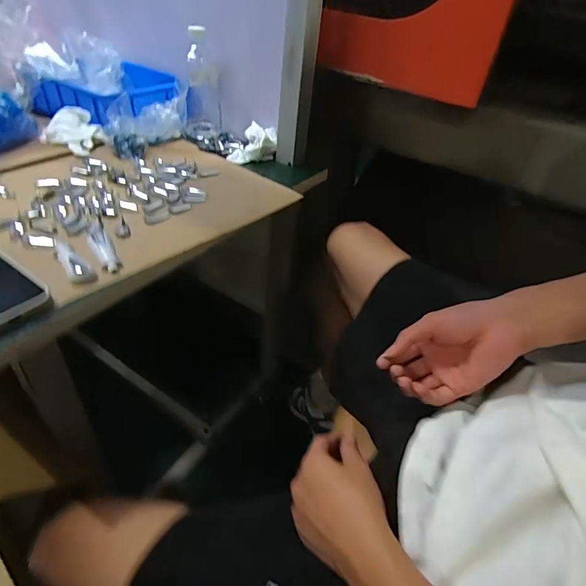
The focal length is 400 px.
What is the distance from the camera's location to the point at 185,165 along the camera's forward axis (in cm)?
67.4

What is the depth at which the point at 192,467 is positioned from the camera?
90.4 centimetres

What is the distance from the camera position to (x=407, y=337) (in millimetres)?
420

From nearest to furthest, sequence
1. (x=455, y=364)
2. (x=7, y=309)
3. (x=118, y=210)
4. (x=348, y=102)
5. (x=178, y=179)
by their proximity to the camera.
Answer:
(x=7, y=309) → (x=455, y=364) → (x=118, y=210) → (x=178, y=179) → (x=348, y=102)

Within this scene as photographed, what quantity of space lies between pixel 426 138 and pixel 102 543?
737mm

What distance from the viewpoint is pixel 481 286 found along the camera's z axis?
0.900m

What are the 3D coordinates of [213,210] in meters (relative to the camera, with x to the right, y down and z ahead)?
(-0.115, -0.120, 0.575)

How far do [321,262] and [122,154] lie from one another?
20.01 inches

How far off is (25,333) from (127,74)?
714mm

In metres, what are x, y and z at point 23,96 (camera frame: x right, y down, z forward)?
(-0.499, -0.365, 0.736)

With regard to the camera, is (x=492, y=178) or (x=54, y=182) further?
(x=492, y=178)

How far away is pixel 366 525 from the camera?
12.54 inches

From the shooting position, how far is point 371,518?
1.059ft

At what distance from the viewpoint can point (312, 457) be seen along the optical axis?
388 mm

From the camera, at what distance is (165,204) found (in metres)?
0.564

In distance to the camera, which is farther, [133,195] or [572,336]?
[133,195]

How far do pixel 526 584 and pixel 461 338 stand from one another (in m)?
0.203

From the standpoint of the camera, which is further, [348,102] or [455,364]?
[348,102]

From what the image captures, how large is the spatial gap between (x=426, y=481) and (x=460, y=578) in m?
0.077

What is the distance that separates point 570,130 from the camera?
606 mm

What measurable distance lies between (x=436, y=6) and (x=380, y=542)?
2.119 feet

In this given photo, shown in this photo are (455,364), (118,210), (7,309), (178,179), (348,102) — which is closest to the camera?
(7,309)

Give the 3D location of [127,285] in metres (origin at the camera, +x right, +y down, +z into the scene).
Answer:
(-0.185, -0.008, 0.442)
